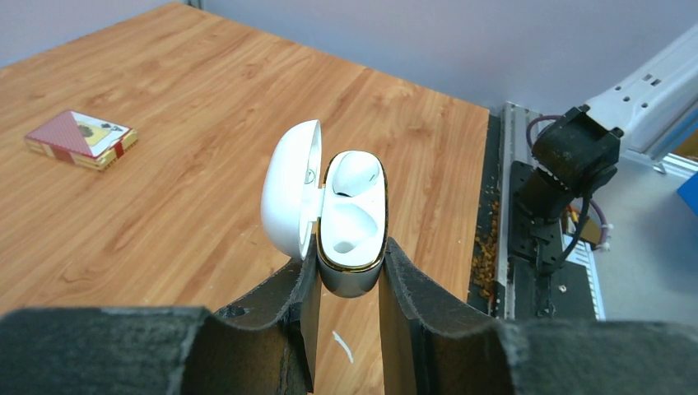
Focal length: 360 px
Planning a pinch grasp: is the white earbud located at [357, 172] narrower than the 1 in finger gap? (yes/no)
Yes
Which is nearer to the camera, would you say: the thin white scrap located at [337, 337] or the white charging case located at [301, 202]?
white charging case
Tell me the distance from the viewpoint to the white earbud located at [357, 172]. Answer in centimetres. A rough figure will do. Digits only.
13
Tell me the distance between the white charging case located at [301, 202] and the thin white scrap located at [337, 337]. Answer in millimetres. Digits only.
267
